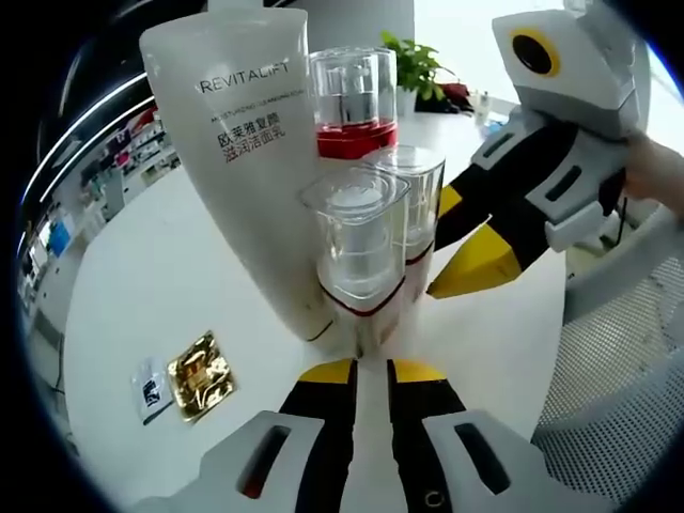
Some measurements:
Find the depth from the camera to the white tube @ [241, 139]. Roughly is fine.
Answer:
0.05 meters.
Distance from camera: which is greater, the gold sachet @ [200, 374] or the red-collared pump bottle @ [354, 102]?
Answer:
The gold sachet.
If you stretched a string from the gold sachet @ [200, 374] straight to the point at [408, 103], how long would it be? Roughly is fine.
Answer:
0.96 meters.
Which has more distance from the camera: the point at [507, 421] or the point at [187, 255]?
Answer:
The point at [187, 255].
